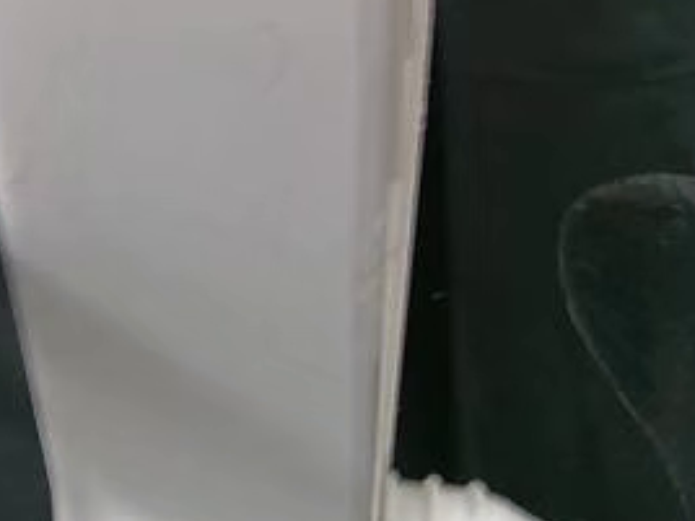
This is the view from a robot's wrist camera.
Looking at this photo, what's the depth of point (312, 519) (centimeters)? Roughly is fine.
12
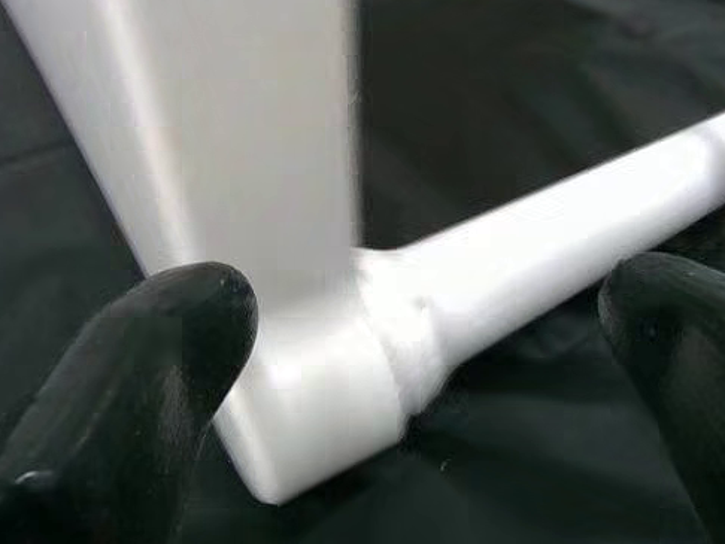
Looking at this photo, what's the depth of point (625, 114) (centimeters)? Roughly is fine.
30
